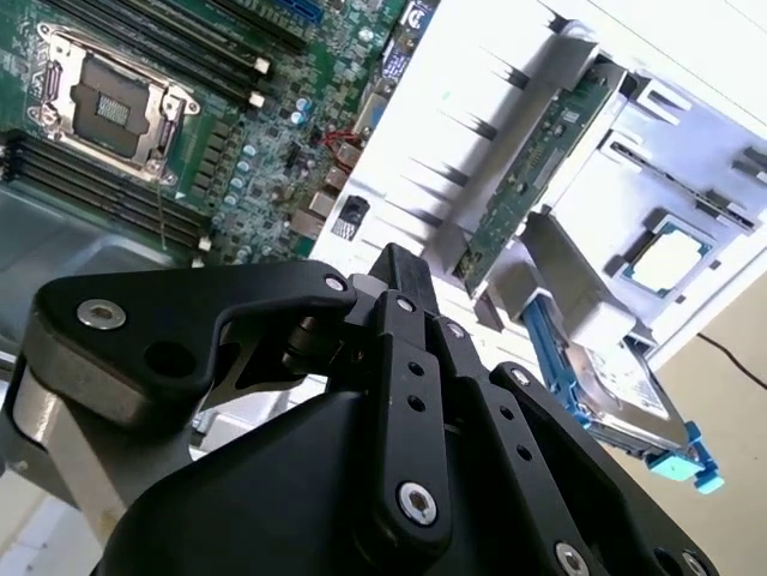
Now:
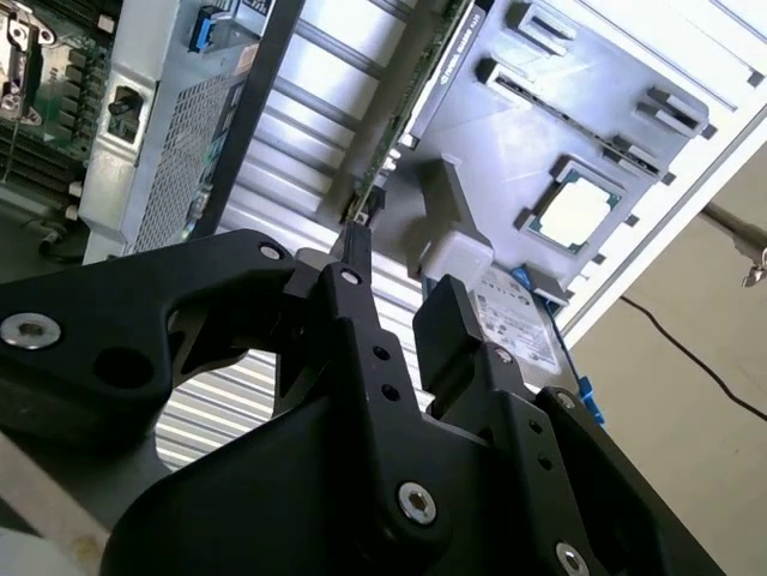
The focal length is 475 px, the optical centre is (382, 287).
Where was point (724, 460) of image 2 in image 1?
[744, 466]
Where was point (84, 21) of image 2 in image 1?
[234, 95]
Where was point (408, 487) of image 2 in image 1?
on the gripper
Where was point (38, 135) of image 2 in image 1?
[171, 193]
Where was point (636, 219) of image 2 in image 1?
[719, 263]
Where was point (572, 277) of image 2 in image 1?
[654, 317]
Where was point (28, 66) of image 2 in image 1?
[173, 134]
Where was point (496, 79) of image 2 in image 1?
[611, 145]
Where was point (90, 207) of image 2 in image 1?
hidden
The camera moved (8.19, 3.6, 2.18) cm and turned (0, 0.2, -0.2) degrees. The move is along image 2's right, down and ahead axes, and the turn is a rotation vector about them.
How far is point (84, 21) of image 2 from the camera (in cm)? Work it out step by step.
In image 1: (234, 95)
Lens distortion: small
Without the rotation = (234, 95) rotated by (0, -0.2, 0.2) degrees = (233, 94)
Disparity in x = 233 − 84 = 149 px
Pixels from centre = 233 − 382 = -149 px
Depth = (focal length × move right − pixels from centre × move ahead) / disparity = (475 × 8.19 − (-149) × 2.18) / 149 = (3890.25 − (-324.82)) / 149 = 4215.07 / 149 = 28.3 cm
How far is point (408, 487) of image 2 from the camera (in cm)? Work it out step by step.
In image 1: it moves with the camera, so can't triangulate
Depth ≈ 6.2 cm
